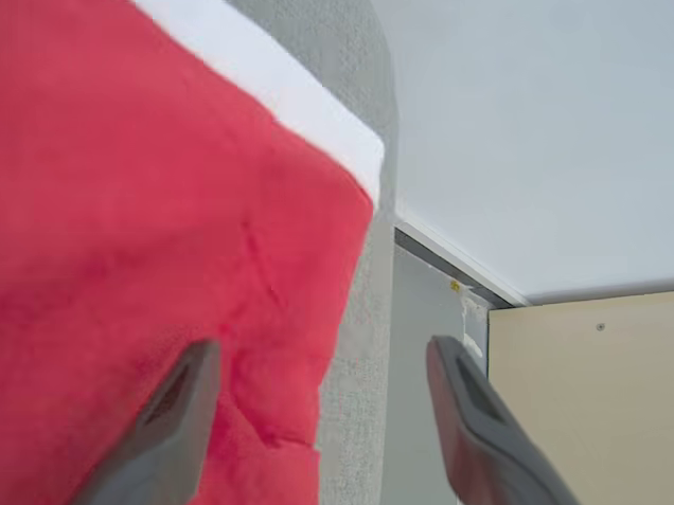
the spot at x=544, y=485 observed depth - 6.8 cm.
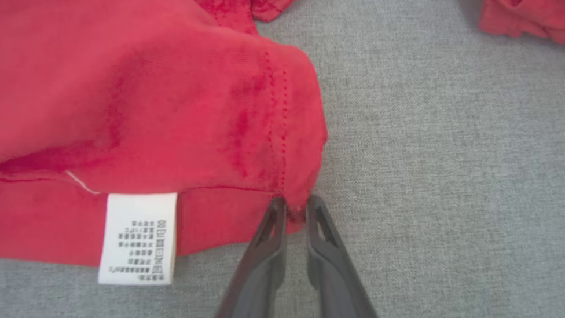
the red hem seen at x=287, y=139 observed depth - 10.3 cm.
